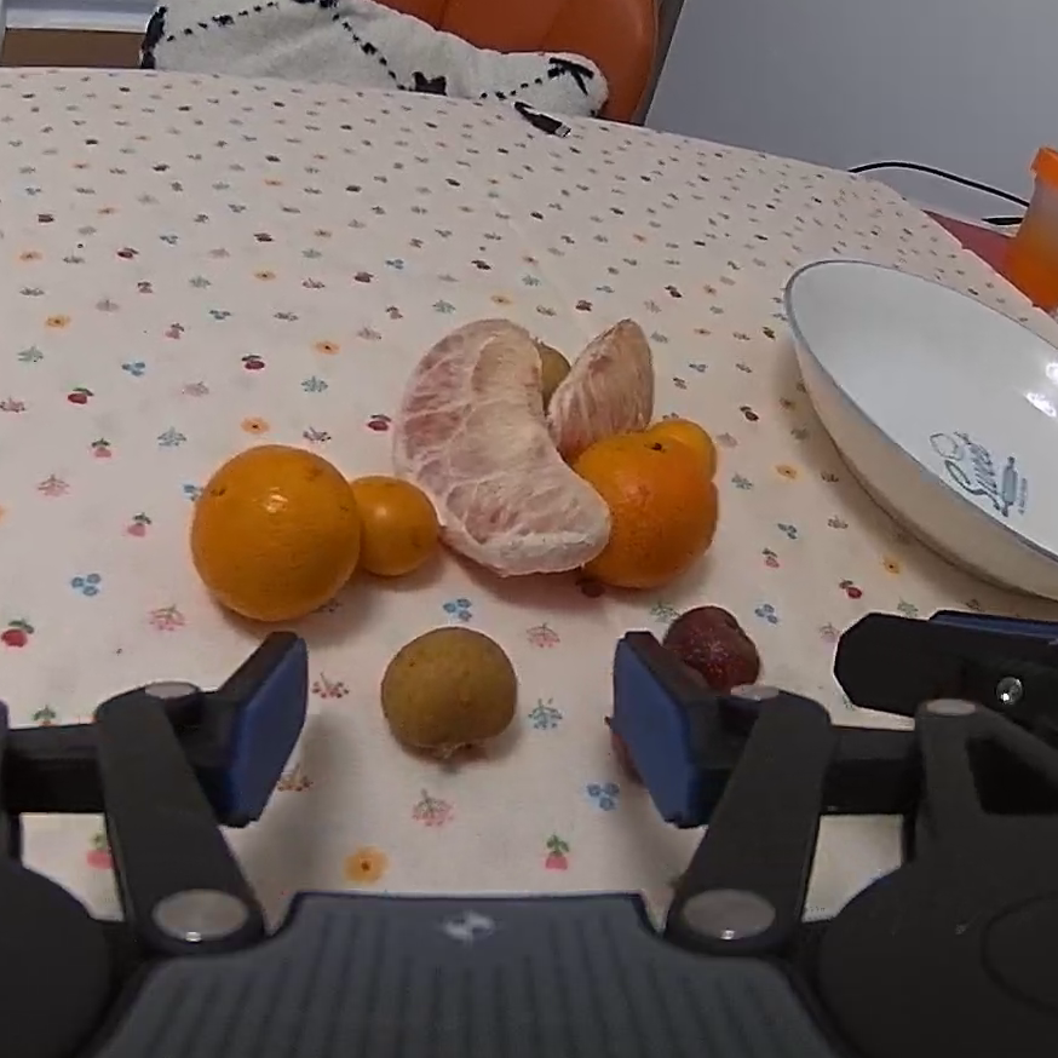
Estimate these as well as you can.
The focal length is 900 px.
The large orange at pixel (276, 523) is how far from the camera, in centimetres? 17.9 centimetres
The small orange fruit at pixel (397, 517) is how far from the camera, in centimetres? 20.7 centimetres
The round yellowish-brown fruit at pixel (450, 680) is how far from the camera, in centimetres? 17.0 centimetres
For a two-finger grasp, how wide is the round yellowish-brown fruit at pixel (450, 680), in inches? 1.1 inches
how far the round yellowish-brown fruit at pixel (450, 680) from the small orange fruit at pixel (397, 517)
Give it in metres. 0.049 metres
